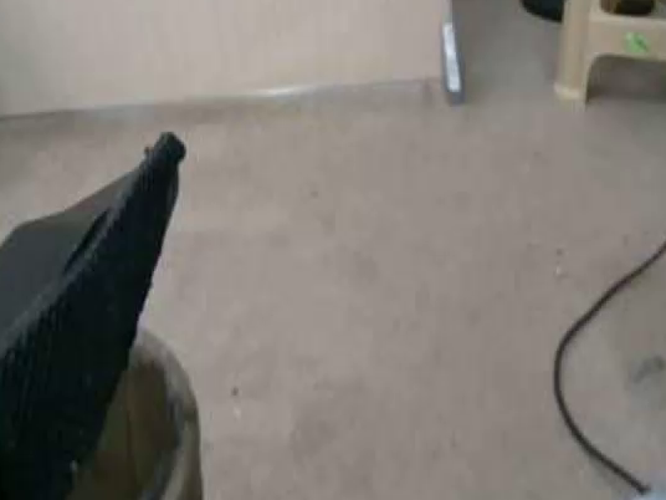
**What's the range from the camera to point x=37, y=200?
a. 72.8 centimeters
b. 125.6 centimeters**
b

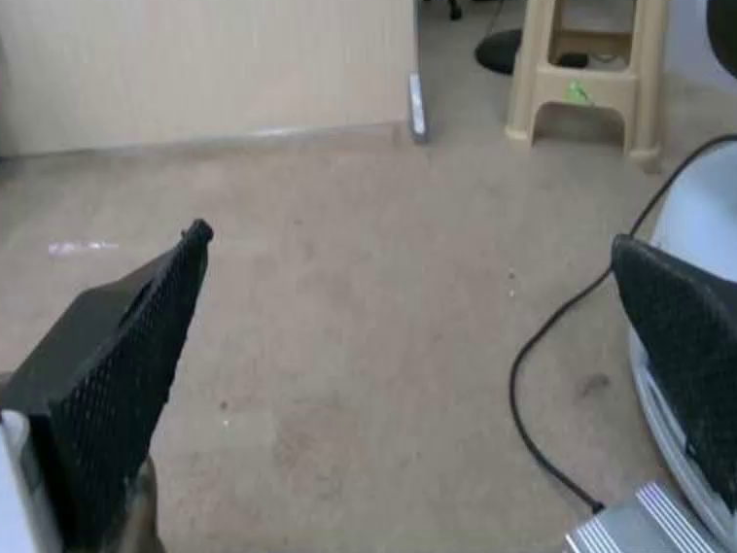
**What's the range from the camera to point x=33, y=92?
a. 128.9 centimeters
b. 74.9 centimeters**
a

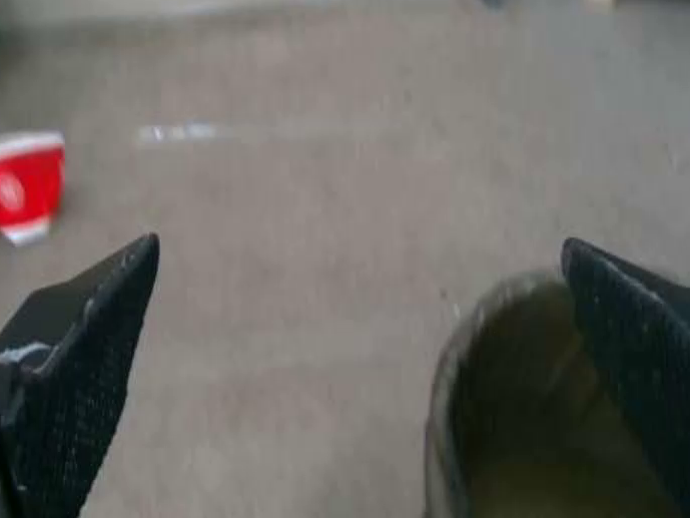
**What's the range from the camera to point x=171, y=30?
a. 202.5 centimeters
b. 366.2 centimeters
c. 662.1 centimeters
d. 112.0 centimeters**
d

